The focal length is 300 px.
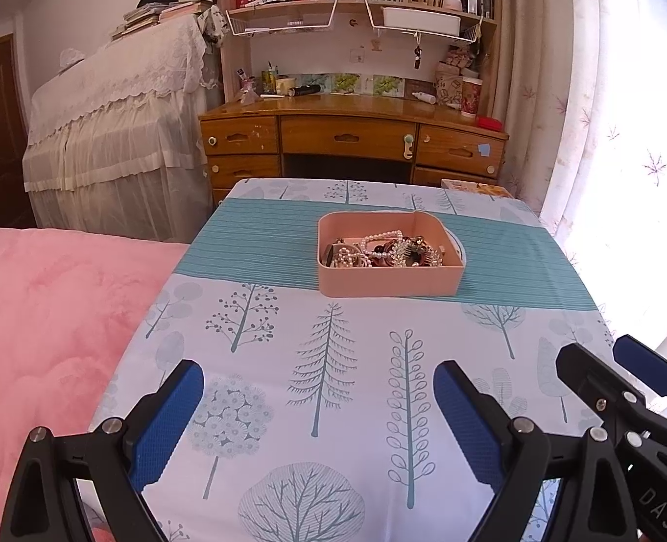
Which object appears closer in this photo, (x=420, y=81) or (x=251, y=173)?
(x=251, y=173)

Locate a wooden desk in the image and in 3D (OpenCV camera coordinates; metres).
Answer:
(352, 137), at (0.072, -0.482, 1.021)

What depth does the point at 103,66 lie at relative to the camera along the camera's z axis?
0.93m

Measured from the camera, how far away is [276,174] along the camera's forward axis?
1.15 metres

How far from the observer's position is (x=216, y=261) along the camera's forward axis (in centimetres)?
41.2

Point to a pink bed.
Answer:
[34, 333]

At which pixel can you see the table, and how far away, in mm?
[376,456], 220 mm

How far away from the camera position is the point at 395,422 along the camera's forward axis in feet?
0.80

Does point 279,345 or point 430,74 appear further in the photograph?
point 430,74

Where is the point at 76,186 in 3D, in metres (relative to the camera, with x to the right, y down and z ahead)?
(-1.366, -0.462, 1.124)

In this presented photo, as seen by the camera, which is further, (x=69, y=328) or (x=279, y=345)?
(x=69, y=328)

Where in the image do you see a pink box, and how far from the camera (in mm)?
[391,282], 350 mm

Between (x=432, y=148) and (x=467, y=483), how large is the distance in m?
1.05

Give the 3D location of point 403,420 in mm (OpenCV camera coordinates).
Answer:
(65, 136, 246)

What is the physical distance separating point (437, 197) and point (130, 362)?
1.976 feet

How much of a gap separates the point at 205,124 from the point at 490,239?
1086mm

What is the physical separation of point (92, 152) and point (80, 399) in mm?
1282

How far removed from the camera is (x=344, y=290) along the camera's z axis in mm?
356

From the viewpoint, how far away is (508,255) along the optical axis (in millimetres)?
443

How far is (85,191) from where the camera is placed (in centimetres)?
114.0

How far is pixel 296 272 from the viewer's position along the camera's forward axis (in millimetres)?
399
